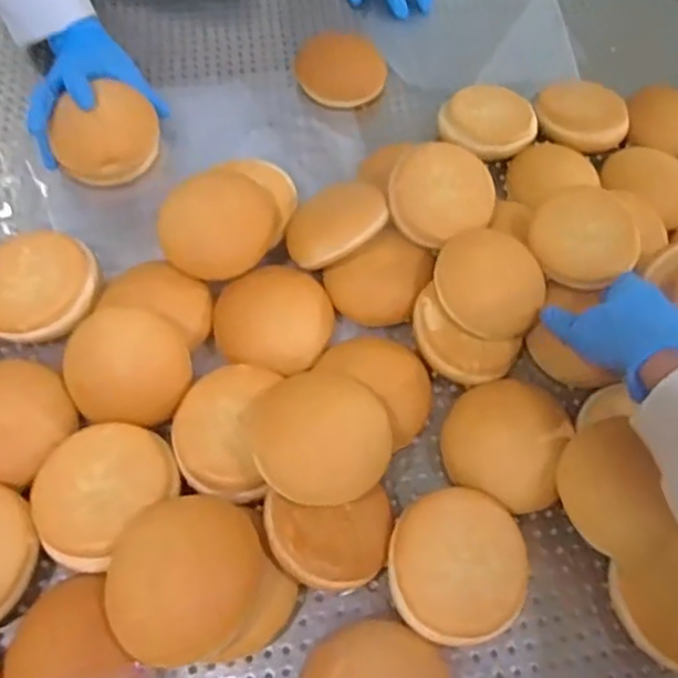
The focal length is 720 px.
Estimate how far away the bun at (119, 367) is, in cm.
56.6
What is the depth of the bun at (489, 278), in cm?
61.1
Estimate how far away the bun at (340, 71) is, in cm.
80.7
